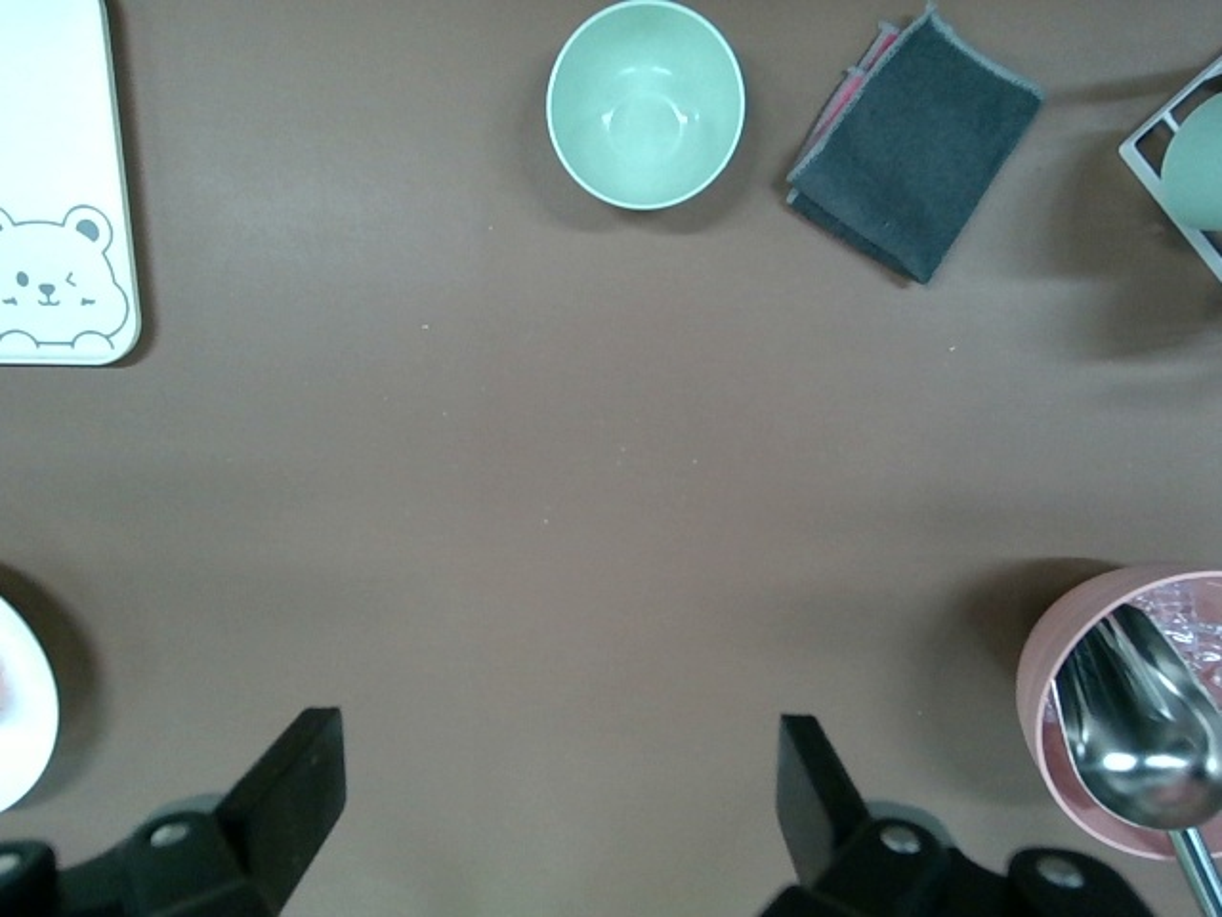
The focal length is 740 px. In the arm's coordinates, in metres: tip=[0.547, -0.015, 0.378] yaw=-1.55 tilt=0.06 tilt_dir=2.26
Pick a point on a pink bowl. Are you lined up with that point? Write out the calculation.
Pink bowl: pixel (1083, 606)
Spot straight below the gripper: (620, 463)
Gap right in the picture: about 0.300 m
Gap up in the picture: about -0.082 m
Picture right, in the arm's axes = (cos(yaw), sin(yaw)) = (cos(-1.55), sin(-1.55)) = (0.021, -1.000)
Picture up, in the arm's axes = (-sin(yaw), cos(yaw)) = (1.000, 0.021)
Move = gap right * picture right + gap up * picture up = 0.300 * (0.021, -1.000) + (-0.082) * (1.000, 0.021) = (-0.076, -0.302) m
Target = tip + move = (0.547, -0.015) + (-0.076, -0.302) = (0.471, -0.317) m
Distance to move = sqrt((-0.076)^2 + (-0.302)^2) = 0.311 m
Lined up (within 0.02 m)? 0.311 >= 0.02, so no
